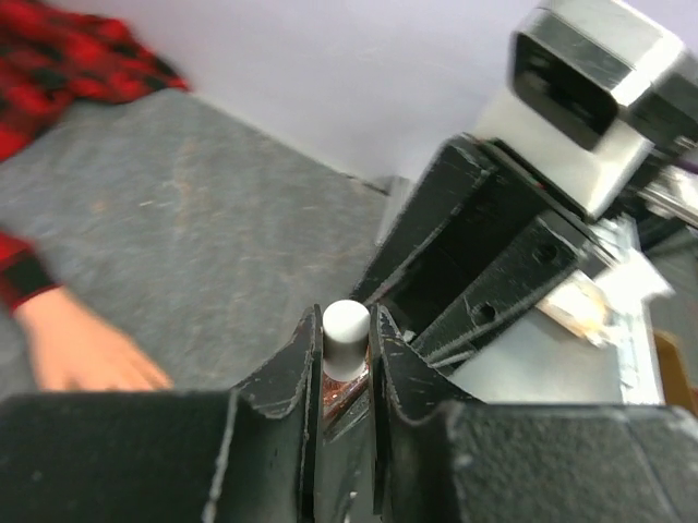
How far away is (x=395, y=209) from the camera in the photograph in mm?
755

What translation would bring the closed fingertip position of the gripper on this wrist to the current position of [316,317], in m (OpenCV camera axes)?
(-0.010, -0.002, -0.016)

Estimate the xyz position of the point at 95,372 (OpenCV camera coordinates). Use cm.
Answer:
(-26.1, 11.0, 42.5)

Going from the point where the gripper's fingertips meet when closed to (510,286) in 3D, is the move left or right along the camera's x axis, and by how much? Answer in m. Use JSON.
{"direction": "right", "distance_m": 0.059}

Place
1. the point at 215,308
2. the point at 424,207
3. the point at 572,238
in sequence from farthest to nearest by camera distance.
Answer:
the point at 215,308 > the point at 424,207 > the point at 572,238

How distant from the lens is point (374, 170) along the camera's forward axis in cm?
79.8

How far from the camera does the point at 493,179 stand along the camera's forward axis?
0.544ft

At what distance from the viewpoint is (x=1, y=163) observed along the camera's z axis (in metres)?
0.529

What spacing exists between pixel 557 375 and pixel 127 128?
77.6 cm

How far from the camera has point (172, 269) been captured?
1.788 ft

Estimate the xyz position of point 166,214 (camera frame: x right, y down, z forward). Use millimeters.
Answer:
(-258, -67, 580)

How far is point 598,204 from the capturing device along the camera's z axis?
159 mm

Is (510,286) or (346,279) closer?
(510,286)

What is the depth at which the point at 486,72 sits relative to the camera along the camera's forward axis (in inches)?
24.11

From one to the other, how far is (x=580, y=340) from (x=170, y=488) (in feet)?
2.785

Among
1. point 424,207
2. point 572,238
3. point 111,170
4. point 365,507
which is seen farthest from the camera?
point 111,170

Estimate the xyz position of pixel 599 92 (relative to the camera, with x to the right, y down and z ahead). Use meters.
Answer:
(0.070, -0.049, 0.122)

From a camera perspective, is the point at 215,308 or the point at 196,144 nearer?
the point at 215,308

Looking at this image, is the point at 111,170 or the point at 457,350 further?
the point at 111,170

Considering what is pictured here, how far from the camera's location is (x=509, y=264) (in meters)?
0.156

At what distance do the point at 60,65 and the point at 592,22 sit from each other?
737 millimetres

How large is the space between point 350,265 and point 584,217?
505 mm

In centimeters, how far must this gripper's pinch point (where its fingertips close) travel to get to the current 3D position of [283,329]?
42.8

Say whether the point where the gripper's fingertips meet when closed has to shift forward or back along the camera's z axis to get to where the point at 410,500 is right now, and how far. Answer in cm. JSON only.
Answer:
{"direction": "back", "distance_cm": 9.1}

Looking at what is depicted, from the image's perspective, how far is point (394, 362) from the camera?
3.76 inches

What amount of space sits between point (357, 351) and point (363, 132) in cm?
65.9

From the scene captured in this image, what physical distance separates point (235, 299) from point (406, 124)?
397mm
